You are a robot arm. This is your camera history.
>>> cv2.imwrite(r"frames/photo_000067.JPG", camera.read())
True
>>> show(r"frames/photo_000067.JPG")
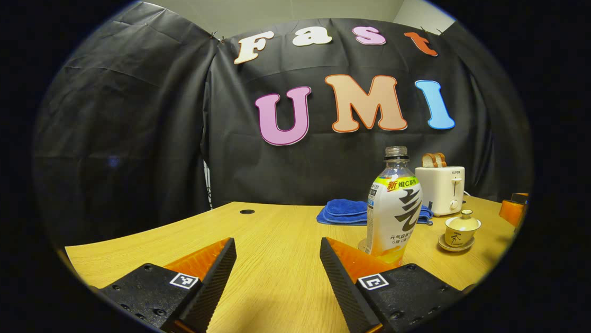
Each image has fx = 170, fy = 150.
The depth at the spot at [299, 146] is 68.5 centimetres.
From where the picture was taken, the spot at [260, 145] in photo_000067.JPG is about 72.0 centimetres away.
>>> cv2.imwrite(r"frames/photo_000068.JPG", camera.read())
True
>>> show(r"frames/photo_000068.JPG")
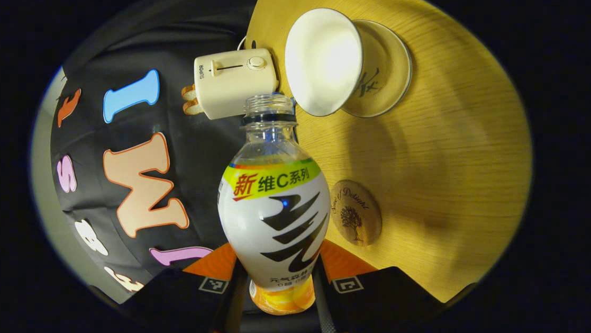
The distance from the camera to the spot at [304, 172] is 7.3 centimetres.
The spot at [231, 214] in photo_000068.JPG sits 6.9 centimetres from the camera.
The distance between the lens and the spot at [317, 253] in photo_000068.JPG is 8.6 centimetres.
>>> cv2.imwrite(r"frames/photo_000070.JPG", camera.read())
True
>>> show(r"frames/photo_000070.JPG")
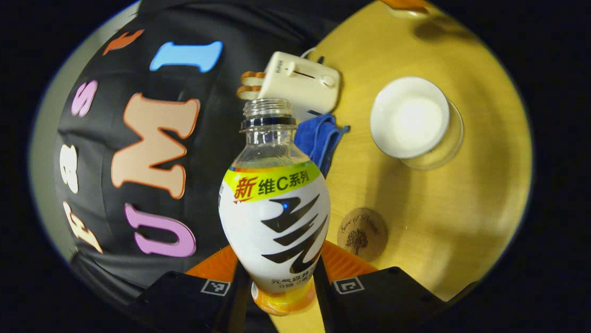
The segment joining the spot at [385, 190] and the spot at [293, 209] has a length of 12.4 centimetres.
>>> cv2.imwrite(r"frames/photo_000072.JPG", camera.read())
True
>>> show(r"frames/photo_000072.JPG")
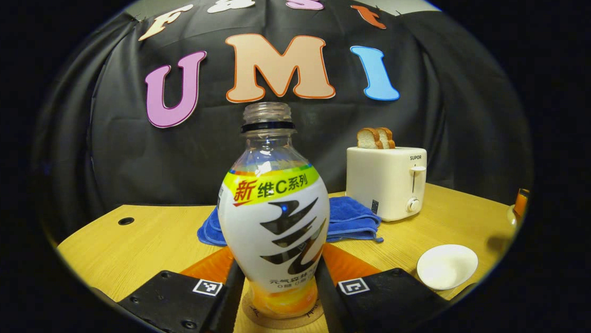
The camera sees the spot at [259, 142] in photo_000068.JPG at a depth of 7.9 centimetres.
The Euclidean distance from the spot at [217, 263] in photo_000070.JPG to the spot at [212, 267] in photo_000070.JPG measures 0.6 centimetres.
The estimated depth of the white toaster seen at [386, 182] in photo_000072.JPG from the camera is 30.0 centimetres.
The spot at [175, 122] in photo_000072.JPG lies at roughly 48.5 centimetres from the camera.
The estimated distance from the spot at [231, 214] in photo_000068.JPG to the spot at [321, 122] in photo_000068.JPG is 18.3 centimetres.
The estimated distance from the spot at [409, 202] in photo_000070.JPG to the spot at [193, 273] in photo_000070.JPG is 17.2 centimetres.
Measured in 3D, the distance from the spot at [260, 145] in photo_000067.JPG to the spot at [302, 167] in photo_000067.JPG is 21.6 centimetres.
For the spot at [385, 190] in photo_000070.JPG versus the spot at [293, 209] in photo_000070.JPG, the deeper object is the spot at [385, 190] in photo_000070.JPG.
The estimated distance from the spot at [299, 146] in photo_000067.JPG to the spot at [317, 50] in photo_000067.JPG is 56.2 centimetres.
